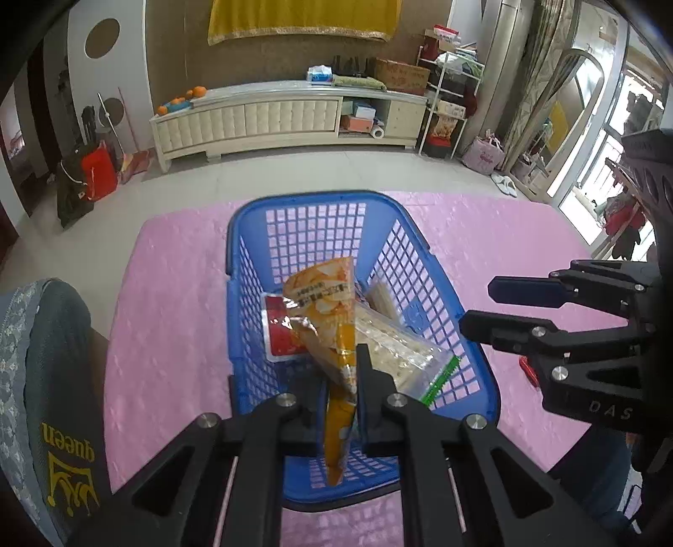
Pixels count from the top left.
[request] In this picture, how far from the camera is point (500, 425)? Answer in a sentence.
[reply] The range from the camera to point (500, 425) is 23.9 centimetres.
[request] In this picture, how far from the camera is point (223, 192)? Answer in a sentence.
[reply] The range from the camera to point (223, 192) is 112.2 centimetres.
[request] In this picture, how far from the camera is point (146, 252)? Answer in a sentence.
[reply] The range from the camera to point (146, 252) is 33.6 centimetres.
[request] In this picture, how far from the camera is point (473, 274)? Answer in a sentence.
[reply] The range from the camera to point (473, 274) is 39.0 centimetres.
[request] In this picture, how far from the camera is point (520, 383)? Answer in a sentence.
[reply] The range from the camera to point (520, 383) is 27.6 centimetres.
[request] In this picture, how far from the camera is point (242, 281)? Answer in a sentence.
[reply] The range from the camera to point (242, 281) is 20.2 centimetres.
